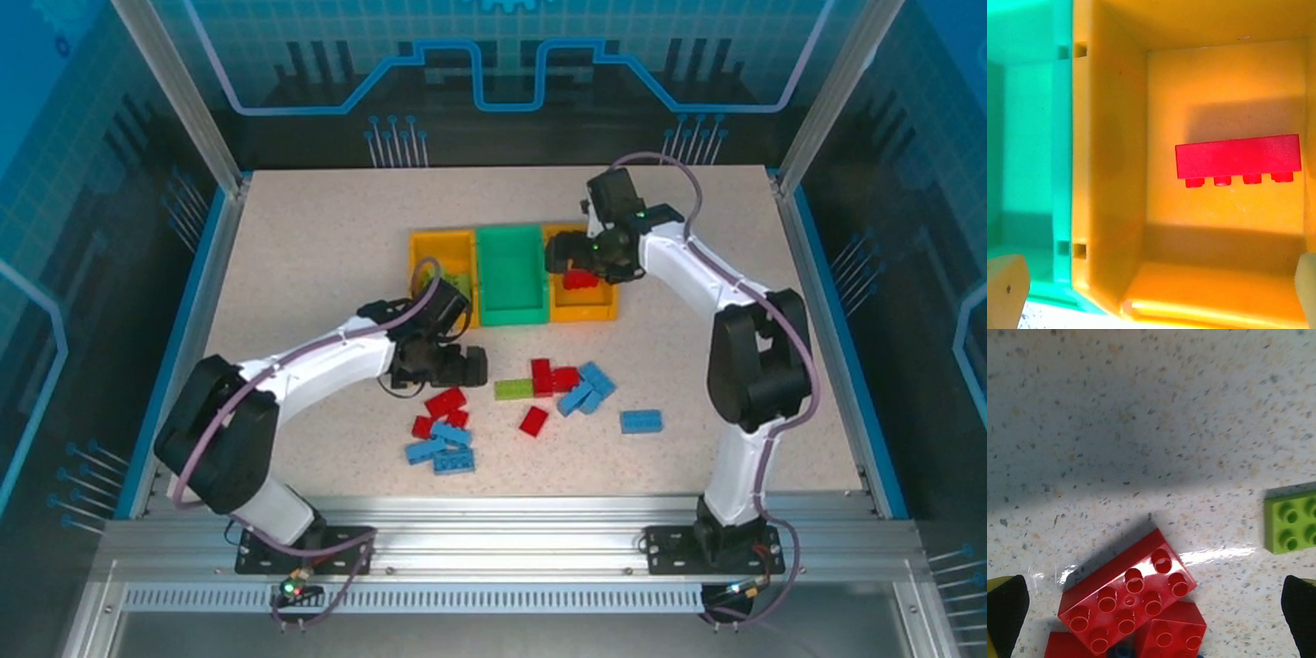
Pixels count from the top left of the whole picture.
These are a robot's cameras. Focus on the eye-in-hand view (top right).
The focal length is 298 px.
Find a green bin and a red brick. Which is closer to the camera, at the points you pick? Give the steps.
Green bin: at (989, 110), depth ≈ 22.1 cm
Red brick: at (1238, 158), depth ≈ 15.8 cm
Compare the depths: 15.8 < 22.1
Closer to the camera: red brick
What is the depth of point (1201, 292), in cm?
16.4
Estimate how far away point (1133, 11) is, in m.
0.147
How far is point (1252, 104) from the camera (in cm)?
18.4
